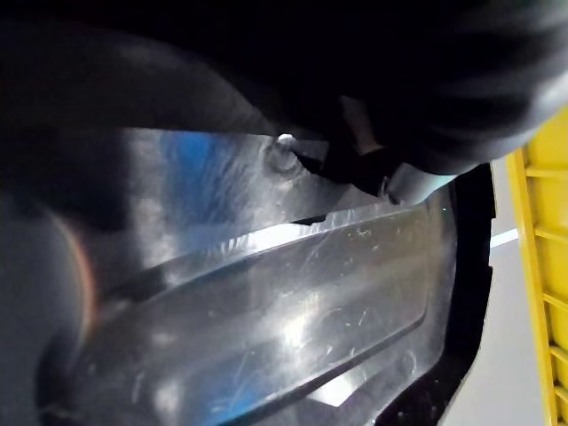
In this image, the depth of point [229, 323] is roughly 4 inches.
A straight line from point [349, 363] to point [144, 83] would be 5 inches long.
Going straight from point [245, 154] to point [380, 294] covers 4 inches.
